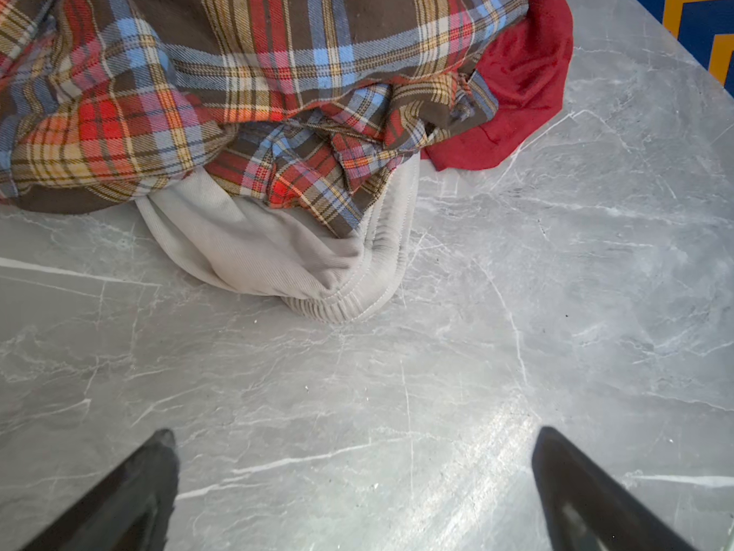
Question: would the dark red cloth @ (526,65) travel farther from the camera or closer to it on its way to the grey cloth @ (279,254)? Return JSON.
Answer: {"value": "closer"}

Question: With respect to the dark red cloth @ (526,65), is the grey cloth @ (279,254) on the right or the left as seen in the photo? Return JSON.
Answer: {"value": "left"}

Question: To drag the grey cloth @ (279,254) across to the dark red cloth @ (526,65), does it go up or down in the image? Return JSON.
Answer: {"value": "up"}

